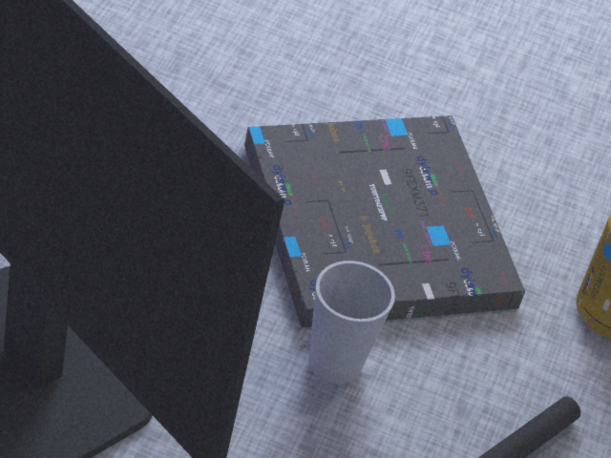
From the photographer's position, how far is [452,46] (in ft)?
6.944

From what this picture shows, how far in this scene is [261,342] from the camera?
1.775 meters

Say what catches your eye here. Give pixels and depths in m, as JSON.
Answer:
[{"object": "box", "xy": [386, 213], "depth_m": 1.879}]

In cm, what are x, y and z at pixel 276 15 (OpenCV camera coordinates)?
(-3.3, -23.9, 210.2)

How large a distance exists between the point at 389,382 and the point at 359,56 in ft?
1.499

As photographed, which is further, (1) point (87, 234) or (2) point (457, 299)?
(2) point (457, 299)

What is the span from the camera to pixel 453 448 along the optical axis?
67.96 inches

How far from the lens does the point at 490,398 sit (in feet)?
5.821

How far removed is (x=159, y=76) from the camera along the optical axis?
6.570 ft

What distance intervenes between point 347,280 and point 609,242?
257mm

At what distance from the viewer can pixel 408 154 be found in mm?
1943

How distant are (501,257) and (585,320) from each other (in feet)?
0.338

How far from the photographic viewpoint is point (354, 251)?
1.837 metres

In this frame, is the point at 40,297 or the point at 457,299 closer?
the point at 40,297

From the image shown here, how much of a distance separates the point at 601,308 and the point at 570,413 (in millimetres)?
129

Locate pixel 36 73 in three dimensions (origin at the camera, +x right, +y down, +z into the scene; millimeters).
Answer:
(-204, -118, 1426)

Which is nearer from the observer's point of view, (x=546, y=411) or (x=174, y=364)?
(x=174, y=364)

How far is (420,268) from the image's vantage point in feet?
6.021
